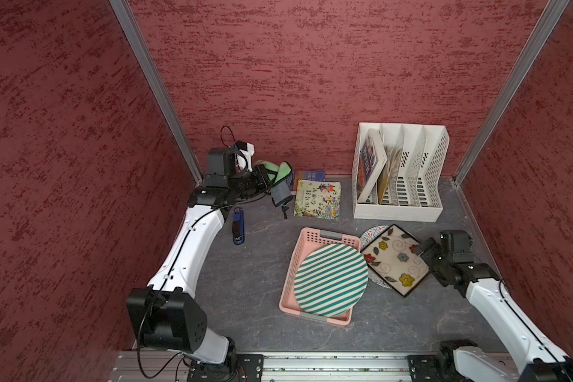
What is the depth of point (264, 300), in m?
0.880
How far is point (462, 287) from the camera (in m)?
0.591
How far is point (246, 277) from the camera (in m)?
0.931
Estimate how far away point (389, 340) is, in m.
0.805
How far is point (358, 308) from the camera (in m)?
0.866
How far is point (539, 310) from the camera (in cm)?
82.4
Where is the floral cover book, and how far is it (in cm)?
(315, 199), 112.9 cm
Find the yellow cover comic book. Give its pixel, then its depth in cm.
(389, 173), 92.0 cm
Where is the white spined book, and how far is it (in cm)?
(373, 159), 95.5 cm
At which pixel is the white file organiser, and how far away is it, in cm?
(399, 172), 105.3 cm
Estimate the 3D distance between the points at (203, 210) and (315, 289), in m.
0.480
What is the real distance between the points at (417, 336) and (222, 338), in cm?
55.7
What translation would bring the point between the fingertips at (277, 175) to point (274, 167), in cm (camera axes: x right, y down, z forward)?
-0.8, -2.0, -0.7
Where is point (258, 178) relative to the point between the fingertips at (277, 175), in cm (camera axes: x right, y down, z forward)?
-3.5, 1.9, -9.4
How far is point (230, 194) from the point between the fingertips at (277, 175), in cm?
22.3
